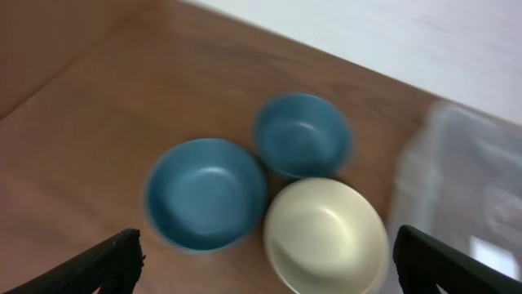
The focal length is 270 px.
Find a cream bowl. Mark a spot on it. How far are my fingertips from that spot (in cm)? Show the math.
Where the fingertips would meet: at (260, 241), depth ≈ 9.5 cm
Cream bowl: at (325, 232), depth ≈ 42.4 cm
Ahead = object depth - fingertip depth = 42.4 - 9.5 = 32.9 cm
Right of the fingertips ≈ 10.1 cm
Down from the fingertips ≈ 10.2 cm
Total distance = √(ahead² + right² + down²) = √(32.9² + 10.1² + 10.2²) = 35.9 cm
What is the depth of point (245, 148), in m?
0.488
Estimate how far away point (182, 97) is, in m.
0.531
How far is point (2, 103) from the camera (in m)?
0.472
